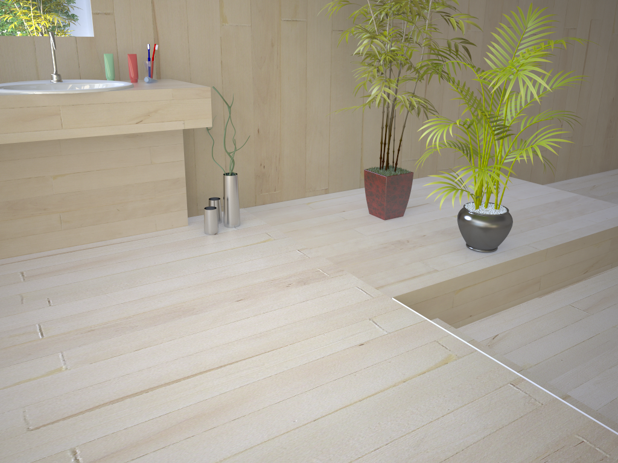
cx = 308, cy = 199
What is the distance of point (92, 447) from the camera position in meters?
1.34

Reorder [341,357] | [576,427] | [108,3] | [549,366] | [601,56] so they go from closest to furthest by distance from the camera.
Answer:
[576,427] → [341,357] → [549,366] → [108,3] → [601,56]

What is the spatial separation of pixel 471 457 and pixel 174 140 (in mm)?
2032

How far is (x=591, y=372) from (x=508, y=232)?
698mm

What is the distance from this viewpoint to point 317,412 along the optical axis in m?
1.47

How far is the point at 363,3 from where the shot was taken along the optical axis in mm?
3318

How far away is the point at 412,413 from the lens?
57.9 inches

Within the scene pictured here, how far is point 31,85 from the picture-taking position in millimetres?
2286

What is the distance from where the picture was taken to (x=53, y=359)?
5.57ft

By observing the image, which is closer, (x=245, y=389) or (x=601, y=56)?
(x=245, y=389)

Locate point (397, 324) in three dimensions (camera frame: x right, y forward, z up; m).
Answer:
(0.32, 1.93, -0.45)

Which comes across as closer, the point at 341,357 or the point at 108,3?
the point at 341,357

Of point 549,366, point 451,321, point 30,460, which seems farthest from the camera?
point 451,321

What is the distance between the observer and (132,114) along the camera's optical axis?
87.1 inches

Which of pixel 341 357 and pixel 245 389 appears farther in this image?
pixel 341 357

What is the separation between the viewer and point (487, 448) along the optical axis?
1348mm

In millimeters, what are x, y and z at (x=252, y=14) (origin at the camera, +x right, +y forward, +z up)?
(-311, 2946, 1020)

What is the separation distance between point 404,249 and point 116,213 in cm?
145

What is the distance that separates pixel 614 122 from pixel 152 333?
5036 millimetres

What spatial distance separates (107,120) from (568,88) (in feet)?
13.3

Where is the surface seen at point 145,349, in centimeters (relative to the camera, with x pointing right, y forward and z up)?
(-54, 176, -50)

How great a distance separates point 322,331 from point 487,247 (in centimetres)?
108

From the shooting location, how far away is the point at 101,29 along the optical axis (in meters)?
2.56
